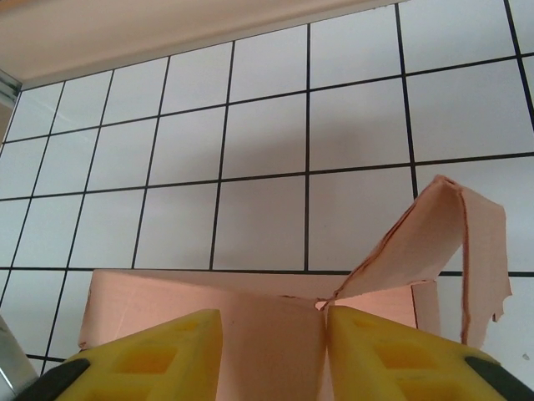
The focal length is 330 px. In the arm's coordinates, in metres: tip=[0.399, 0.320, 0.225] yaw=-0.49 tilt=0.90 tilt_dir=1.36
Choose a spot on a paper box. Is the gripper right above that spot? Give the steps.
Paper box: pixel (275, 357)
Where the gripper would land: (291, 327)
Gap right in the picture ~ -0.007 m
Gap up in the picture ~ -0.010 m
Picture right, in the arm's axes = (cos(yaw), sin(yaw)) = (cos(-0.49), sin(-0.49)) = (0.882, -0.471)
Picture up, in the arm's axes = (-sin(yaw), cos(yaw)) = (0.471, 0.882)
Move = gap right * picture right + gap up * picture up = -0.007 * (0.882, -0.471) + (-0.010) * (0.471, 0.882) = (-0.011, -0.006) m
Goal = tip + move = (0.399, 0.320) + (-0.011, -0.006) = (0.388, 0.314) m
Length of the move = sqrt((-0.011)**2 + (-0.006)**2) = 0.013 m
Lined up (within 0.02 m)? 0.013 < 0.02, so yes
